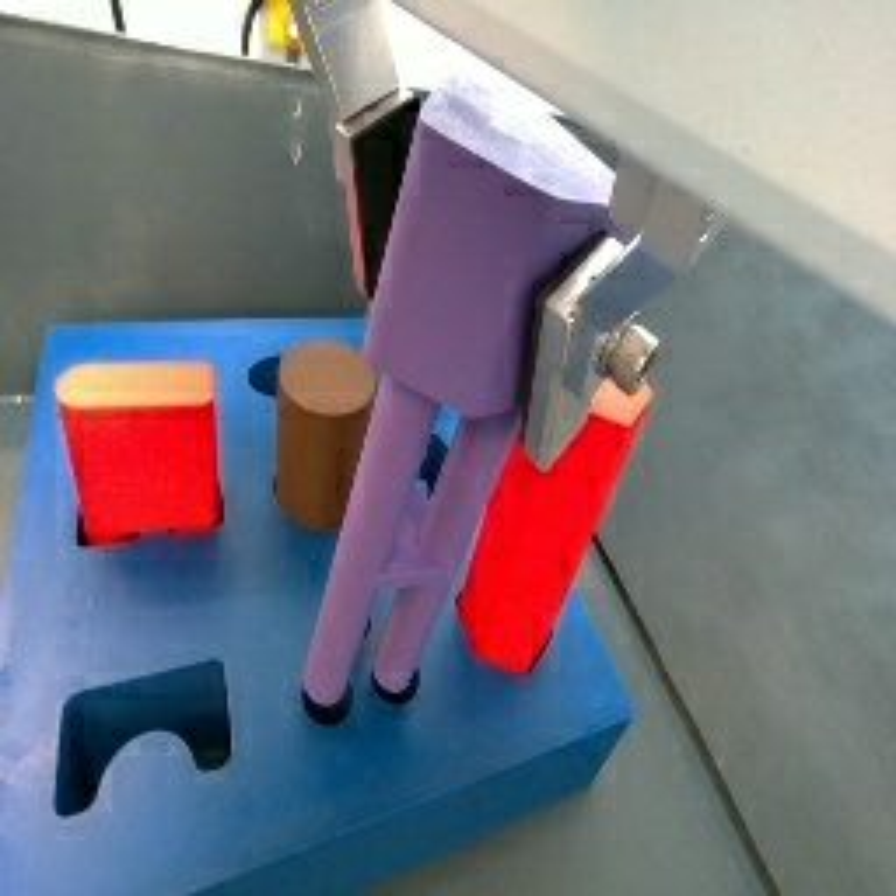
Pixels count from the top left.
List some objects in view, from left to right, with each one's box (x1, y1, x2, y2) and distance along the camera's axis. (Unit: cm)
1. blue board with holes: [0, 318, 634, 896]; 18.0 cm
2. red block: [56, 360, 220, 546]; 20.2 cm
3. brown cylinder: [276, 343, 374, 528]; 22.4 cm
4. red block: [458, 382, 651, 672]; 18.7 cm

